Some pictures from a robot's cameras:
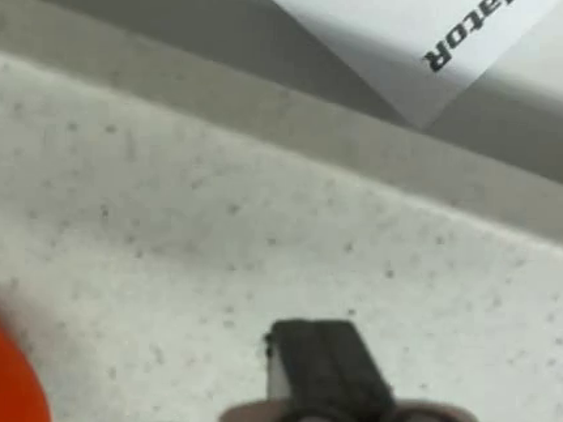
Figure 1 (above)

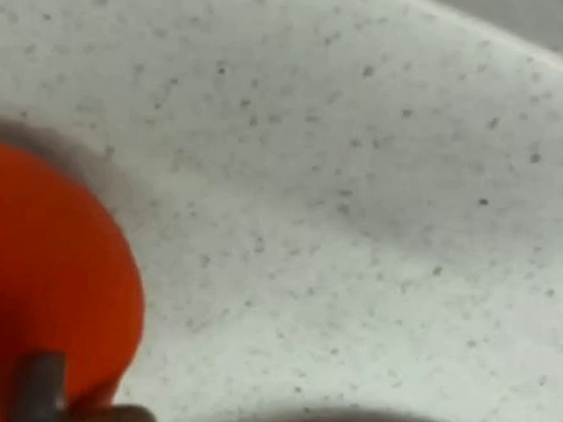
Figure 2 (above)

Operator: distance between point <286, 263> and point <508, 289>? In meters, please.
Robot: 0.050
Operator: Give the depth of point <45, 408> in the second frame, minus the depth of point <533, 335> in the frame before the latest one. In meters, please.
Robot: -0.101
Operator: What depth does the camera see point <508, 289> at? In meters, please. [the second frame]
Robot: 0.225
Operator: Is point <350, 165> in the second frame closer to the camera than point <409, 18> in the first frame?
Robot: yes
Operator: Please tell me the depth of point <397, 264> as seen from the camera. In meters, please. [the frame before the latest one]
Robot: 0.220
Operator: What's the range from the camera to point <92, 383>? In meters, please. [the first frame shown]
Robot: 0.243
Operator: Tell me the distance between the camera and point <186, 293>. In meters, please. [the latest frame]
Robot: 0.232
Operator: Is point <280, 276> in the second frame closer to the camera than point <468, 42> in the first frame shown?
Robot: yes
